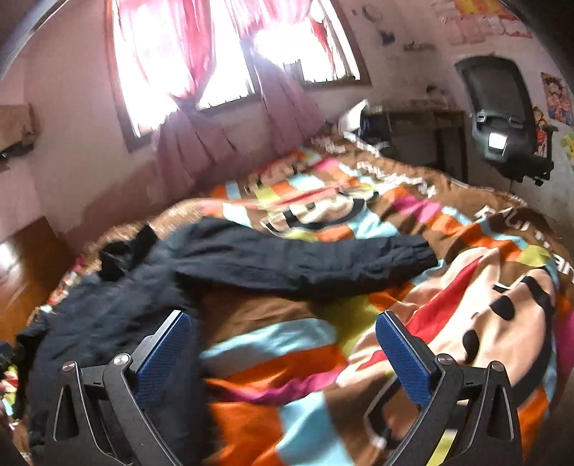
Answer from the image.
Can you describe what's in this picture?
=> A dark long-sleeved garment lies on a bed with a colourful patterned cover, with pink curtains at a bright window and a black office chair in the background.
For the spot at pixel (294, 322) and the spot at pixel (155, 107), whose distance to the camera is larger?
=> the spot at pixel (155, 107)
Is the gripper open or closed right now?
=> It's open.
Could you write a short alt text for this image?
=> A gripper's view of dark clothing spread on a brightly patterned bed in a sunlit room.
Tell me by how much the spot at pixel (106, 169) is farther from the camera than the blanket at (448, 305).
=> around 742 millimetres
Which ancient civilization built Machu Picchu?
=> The Inca built Machu Picchu in the 15th century.
